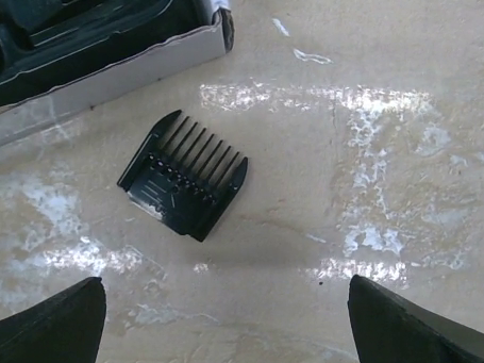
Relative to my fingertips, how far to the side is the white box near [94, 76]?
It comes to 0.046m left.
Is the loose comb attachment near [184, 175] on the gripper's line, within 0.04m? (Y/N)
Y
Along the approach direction, how far is the loose comb attachment near [184, 175] past the fingertips?
0.065m from the fingertips.
